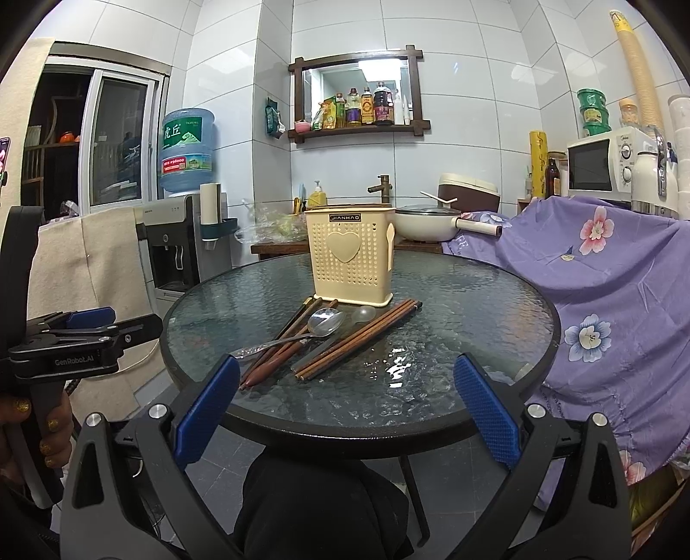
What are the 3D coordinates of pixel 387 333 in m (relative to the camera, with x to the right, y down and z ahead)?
(0.055, 0.073, 0.344)

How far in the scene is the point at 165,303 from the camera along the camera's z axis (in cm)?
105.4

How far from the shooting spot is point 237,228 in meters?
1.17

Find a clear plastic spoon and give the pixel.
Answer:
[365,313]

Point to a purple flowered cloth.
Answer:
(604, 280)

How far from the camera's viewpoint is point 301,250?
3.470 feet

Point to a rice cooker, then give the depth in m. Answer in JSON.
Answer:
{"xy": [468, 190], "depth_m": 1.030}

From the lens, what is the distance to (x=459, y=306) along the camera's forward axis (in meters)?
0.41

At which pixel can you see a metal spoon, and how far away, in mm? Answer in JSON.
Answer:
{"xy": [321, 323], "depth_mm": 342}

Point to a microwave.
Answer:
(604,160)

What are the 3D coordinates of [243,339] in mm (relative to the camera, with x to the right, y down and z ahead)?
(-138, 84, 337)

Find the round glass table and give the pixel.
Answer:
(453, 302)

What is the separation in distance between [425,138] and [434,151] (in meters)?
0.09

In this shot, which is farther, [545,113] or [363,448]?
[545,113]

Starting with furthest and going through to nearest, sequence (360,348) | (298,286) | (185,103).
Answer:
(185,103), (298,286), (360,348)

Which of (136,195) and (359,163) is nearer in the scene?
(136,195)

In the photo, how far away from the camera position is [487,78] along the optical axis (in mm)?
1007

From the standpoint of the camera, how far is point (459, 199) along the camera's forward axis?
1.05m

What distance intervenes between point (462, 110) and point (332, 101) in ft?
2.31

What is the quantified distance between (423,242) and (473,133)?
2.464 ft

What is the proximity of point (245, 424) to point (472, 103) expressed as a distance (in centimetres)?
160.2

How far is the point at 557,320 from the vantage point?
0.32 m

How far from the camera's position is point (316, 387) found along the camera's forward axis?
0.24 metres
